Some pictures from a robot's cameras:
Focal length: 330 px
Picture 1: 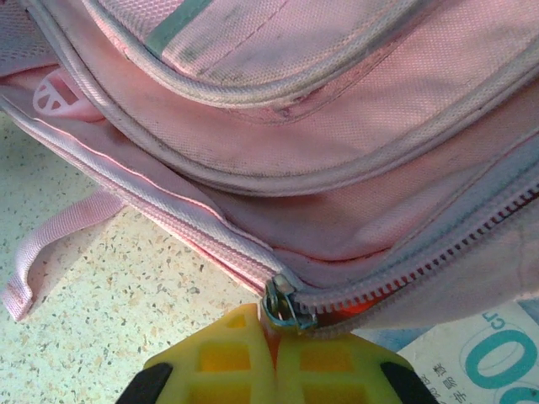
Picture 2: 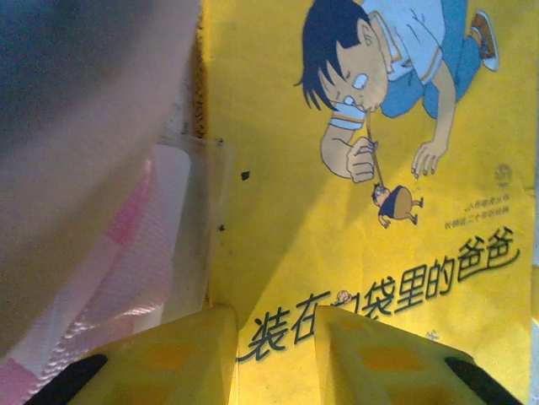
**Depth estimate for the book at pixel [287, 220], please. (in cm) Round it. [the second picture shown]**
approximately 9 cm

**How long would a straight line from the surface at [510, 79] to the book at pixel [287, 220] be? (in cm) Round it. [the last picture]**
approximately 11 cm

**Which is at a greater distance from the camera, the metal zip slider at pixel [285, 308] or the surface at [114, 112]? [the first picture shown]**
the surface at [114, 112]

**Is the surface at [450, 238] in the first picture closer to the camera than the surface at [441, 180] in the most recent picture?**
yep

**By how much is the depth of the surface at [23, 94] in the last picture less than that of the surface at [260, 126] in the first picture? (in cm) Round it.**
4 cm

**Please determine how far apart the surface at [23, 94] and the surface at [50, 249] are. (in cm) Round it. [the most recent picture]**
approximately 3 cm

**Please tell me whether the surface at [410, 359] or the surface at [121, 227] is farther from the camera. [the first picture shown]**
the surface at [121, 227]

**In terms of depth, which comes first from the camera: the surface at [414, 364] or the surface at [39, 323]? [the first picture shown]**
the surface at [414, 364]

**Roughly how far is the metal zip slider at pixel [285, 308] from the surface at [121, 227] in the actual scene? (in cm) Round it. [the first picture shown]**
approximately 15 cm

